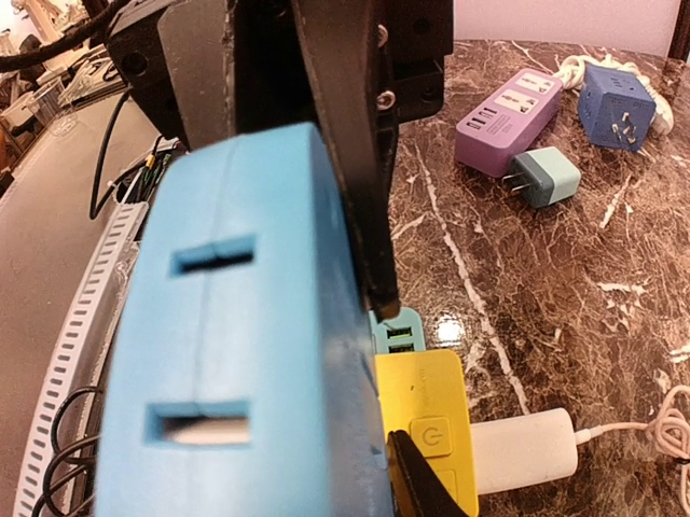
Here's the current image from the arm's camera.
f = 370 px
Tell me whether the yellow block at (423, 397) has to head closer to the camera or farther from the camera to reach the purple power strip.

farther

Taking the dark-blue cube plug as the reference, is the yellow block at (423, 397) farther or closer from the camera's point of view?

closer

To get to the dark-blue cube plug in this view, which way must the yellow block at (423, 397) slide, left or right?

right

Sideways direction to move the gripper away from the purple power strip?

left

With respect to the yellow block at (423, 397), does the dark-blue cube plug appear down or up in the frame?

up

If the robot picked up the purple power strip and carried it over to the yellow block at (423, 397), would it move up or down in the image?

down

